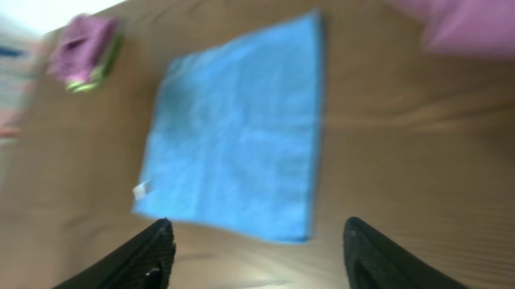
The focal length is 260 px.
Prompt: Tell me the along-axis distance from the gripper's tips to the small white tag.
Response: 30.4 centimetres

Prompt: distance from fingertips to the blue cloth at <229, 169>?
Response: 27.2 centimetres

Prompt: Relative to the gripper, how far over to the left or right is the small white tag?
Response: Left: 20.1 centimetres

